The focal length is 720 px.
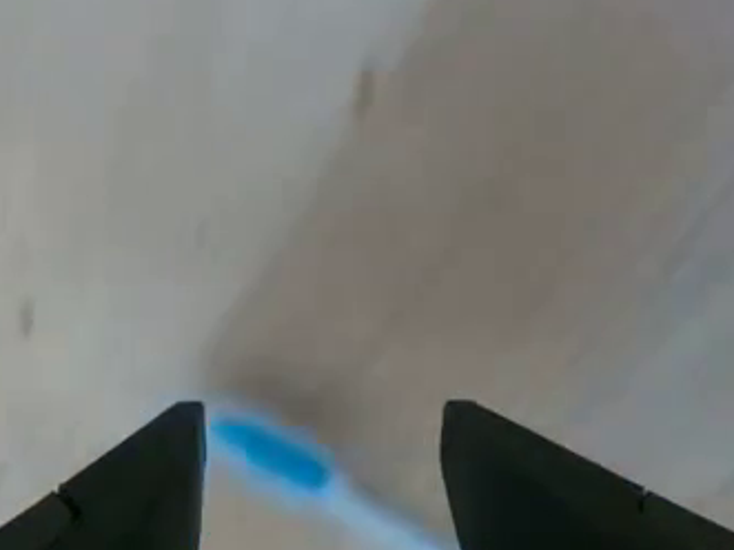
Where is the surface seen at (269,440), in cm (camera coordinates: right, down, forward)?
(-2.0, 3.4, 14.6)

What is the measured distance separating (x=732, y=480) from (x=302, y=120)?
0.103 metres

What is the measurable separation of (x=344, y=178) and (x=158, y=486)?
2.83 inches

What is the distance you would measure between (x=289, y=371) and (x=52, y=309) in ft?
0.171

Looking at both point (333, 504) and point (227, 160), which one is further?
point (333, 504)

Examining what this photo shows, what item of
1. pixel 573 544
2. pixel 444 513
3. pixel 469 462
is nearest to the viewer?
pixel 573 544

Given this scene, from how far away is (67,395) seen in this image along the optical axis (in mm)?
150

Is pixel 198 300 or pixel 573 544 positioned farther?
pixel 198 300

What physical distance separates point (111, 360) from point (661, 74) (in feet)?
0.374

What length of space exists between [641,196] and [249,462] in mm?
88

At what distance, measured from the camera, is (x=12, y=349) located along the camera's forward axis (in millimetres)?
147

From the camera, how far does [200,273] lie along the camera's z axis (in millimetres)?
138

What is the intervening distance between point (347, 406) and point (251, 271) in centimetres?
3.3

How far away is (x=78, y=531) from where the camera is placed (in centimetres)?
6.2

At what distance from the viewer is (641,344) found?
136 mm

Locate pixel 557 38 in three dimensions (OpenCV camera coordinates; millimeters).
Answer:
(30, -38, 122)

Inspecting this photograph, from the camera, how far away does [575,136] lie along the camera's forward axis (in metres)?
0.126

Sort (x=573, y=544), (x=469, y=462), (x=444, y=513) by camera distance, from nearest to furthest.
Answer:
(x=573, y=544) < (x=469, y=462) < (x=444, y=513)

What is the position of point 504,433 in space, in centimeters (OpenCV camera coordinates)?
(1.7, 2.0, 9.4)

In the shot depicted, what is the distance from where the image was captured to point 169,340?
0.143 m

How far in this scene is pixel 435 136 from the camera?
0.127 m

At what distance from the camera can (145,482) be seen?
7.4 cm

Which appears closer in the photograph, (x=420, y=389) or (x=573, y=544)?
(x=573, y=544)
